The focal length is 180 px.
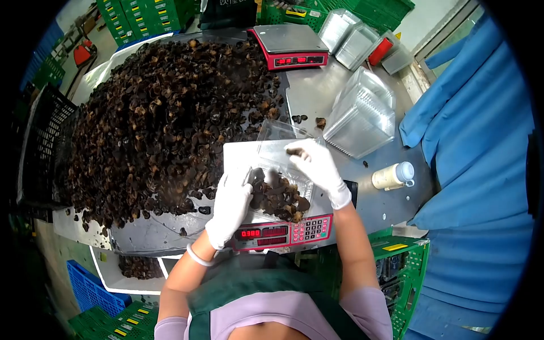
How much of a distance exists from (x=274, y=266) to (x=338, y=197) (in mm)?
240

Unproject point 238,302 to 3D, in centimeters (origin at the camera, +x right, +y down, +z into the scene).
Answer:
(-5.0, 18.9, 20.4)

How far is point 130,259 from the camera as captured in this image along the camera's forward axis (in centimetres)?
76.5

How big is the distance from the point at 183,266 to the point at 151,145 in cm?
38.8

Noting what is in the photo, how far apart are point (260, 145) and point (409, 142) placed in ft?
2.56

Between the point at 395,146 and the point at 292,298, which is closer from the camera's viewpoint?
the point at 292,298

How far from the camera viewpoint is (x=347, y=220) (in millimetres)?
339

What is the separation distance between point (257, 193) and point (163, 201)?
331mm

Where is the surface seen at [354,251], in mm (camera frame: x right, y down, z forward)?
(182, 172, 331)

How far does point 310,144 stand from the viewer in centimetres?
35.1

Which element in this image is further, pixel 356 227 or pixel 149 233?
pixel 149 233

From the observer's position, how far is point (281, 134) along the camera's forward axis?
0.60 metres

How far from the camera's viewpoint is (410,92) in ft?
2.72

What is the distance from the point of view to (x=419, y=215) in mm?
600

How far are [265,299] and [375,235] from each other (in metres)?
0.75

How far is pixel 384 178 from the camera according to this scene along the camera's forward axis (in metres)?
0.54

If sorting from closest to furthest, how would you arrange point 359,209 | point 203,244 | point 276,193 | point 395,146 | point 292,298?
point 292,298, point 203,244, point 276,193, point 359,209, point 395,146

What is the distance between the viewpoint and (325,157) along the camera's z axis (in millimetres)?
340

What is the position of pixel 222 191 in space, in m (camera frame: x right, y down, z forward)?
(-0.110, 0.038, 0.368)

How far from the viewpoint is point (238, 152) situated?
461 millimetres

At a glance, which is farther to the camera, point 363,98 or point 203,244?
point 363,98

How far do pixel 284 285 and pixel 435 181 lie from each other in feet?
3.67

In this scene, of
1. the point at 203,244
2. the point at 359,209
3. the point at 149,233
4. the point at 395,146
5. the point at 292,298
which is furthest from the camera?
the point at 395,146
